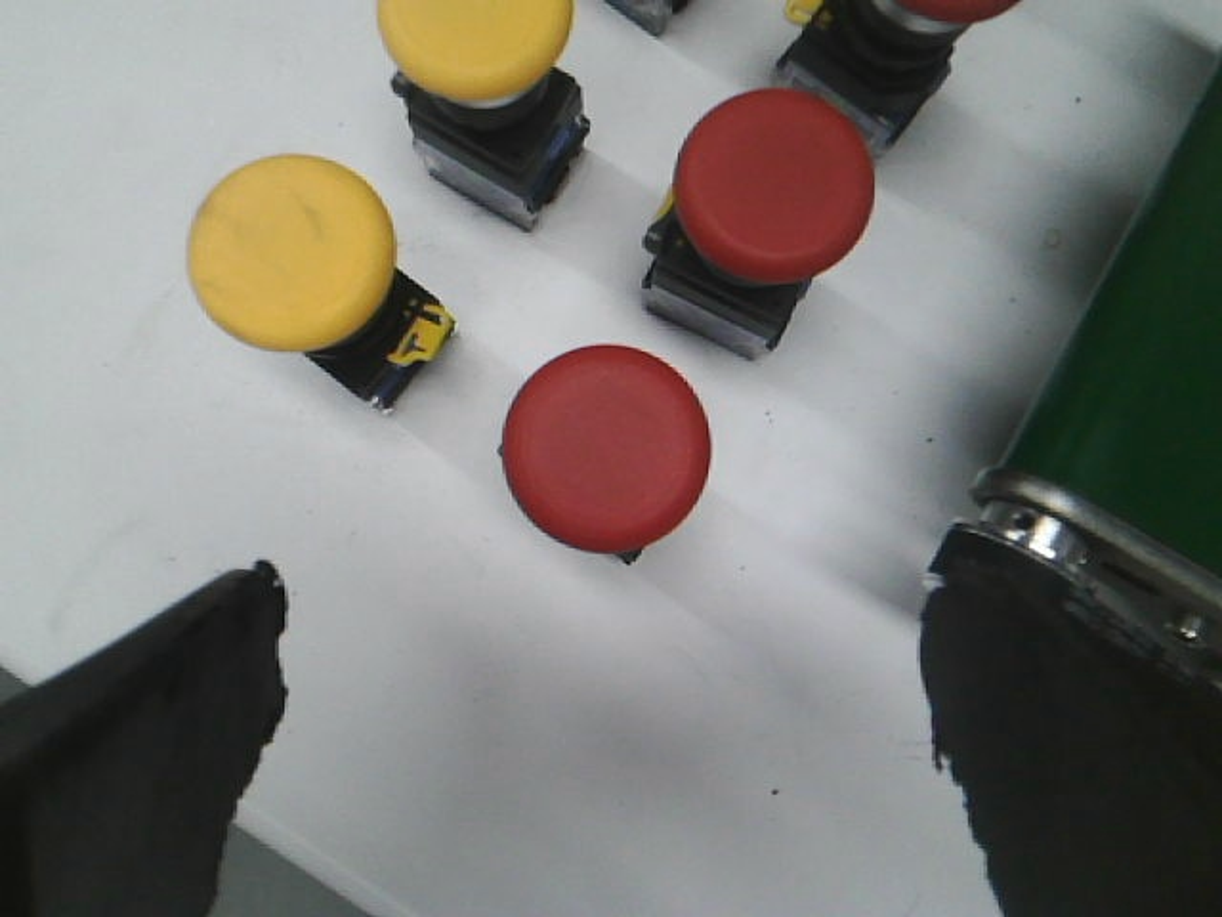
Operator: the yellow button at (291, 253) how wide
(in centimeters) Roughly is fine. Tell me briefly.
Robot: Edge to edge, the yellow button at (291, 253) spans 4 centimeters.
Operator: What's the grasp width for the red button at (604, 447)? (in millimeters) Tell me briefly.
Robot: The red button at (604, 447) is roughly 37 millimeters across.
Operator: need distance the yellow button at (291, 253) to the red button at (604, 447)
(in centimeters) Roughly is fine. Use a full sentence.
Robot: The direct distance between the yellow button at (291, 253) and the red button at (604, 447) works out to 7 centimeters.
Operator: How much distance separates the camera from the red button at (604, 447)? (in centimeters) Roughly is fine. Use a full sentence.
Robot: The red button at (604, 447) lies at roughly 17 centimeters from the camera.
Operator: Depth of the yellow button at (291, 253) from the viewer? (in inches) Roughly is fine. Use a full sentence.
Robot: The yellow button at (291, 253) lies at roughly 7 inches from the camera.
